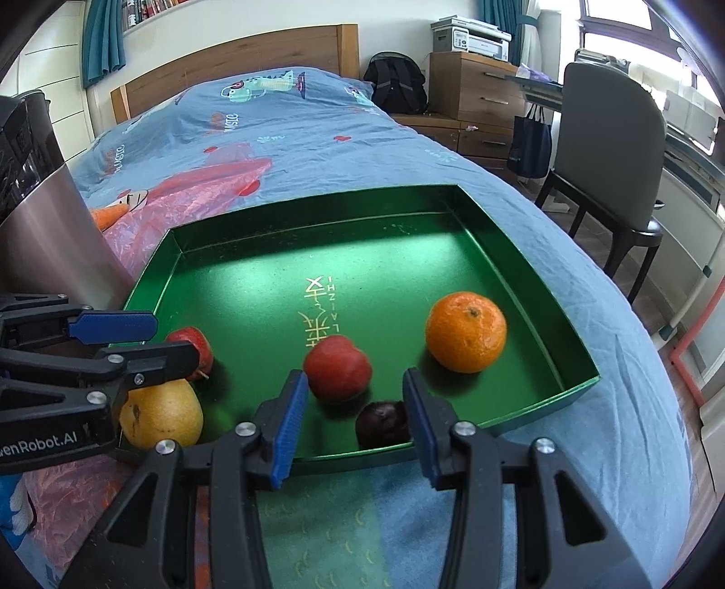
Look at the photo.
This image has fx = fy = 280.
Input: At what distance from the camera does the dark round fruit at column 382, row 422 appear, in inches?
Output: 4 in
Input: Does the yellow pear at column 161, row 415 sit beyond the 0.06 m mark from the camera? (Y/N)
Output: Y
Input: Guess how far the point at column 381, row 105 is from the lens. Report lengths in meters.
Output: 1.21 m
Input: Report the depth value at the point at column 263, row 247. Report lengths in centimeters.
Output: 24 cm
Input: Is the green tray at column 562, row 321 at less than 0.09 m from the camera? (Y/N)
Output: N
